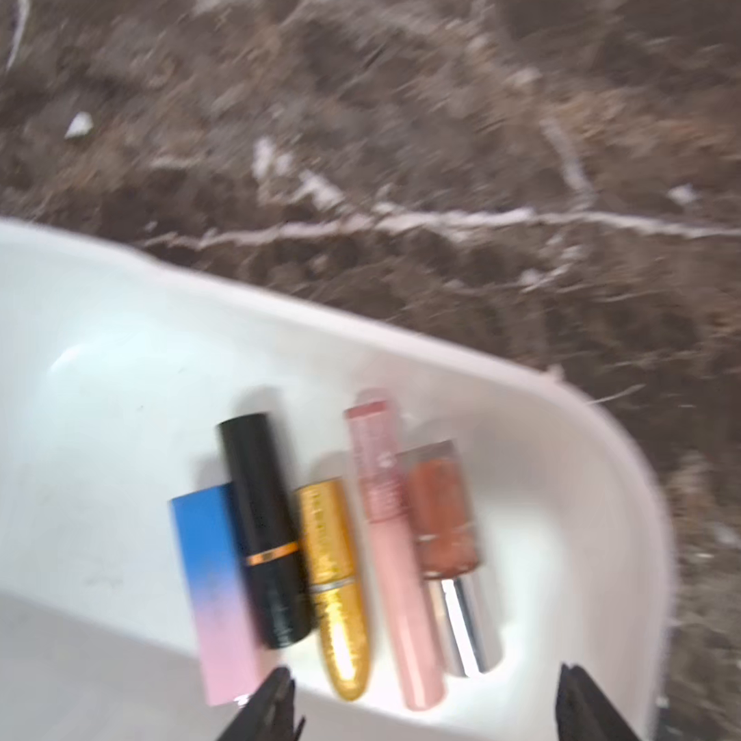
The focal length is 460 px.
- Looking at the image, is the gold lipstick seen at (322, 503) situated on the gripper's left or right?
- The answer is left.
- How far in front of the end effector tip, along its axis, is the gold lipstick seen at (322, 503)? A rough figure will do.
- 7 cm ahead.
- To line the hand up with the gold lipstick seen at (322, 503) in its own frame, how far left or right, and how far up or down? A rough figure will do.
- Move the gripper 4 cm to the left and 2 cm down.
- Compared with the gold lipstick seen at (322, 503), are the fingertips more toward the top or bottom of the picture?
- The fingertips are nearer the bottom of the picture than the gold lipstick seen at (322, 503).
